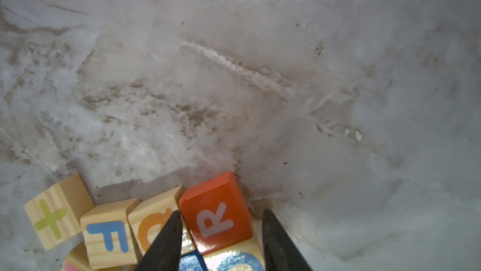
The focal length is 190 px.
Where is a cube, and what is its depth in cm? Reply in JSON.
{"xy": [150, 215], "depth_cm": 10.1}
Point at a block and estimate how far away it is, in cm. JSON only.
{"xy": [56, 209], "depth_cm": 10.9}
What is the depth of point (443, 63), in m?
0.092
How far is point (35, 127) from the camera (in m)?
0.125
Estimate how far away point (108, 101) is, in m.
0.117
